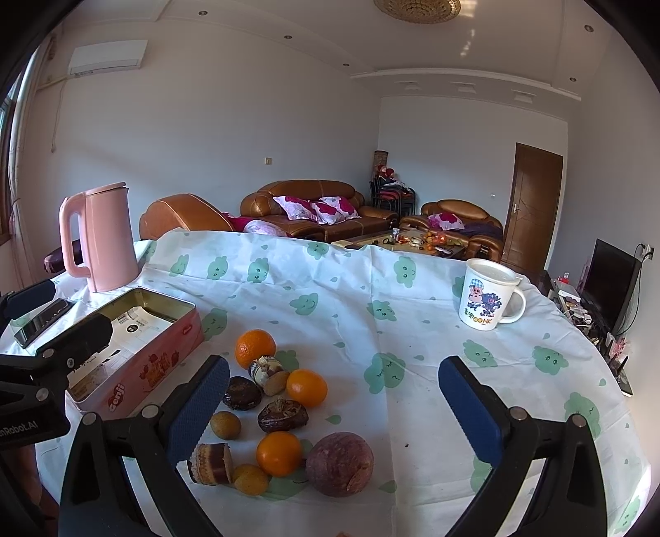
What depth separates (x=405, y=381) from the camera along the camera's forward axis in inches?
10.13

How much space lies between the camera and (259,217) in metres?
2.504

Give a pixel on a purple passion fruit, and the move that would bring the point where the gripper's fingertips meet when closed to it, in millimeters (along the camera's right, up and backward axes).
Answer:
(339,464), offset (3, -76, -2)

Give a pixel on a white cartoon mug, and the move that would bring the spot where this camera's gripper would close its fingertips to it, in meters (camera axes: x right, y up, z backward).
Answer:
(489, 295), offset (0.239, 0.020, -0.207)

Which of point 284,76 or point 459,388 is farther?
point 284,76

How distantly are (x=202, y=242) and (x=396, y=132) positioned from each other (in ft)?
15.683

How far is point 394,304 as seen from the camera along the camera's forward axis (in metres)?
0.427

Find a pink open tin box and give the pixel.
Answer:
[136, 351]

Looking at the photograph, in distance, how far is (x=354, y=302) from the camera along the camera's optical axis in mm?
414

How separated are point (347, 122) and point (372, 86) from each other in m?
0.997

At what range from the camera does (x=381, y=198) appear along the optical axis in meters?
4.065

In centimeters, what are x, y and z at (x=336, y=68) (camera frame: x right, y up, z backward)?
(5.9, 341.1, -291.7)

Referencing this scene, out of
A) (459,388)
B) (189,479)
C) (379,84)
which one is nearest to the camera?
(459,388)

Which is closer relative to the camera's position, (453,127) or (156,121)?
(156,121)

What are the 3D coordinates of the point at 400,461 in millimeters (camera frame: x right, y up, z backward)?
(56, -147, -168)

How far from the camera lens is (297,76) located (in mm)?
2535

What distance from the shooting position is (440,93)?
3.186 meters

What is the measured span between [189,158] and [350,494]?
2786mm

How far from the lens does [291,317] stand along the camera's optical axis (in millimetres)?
365

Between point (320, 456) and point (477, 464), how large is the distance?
147 millimetres

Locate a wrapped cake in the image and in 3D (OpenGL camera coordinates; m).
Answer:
[210, 457], at (-0.085, -0.120, -0.131)
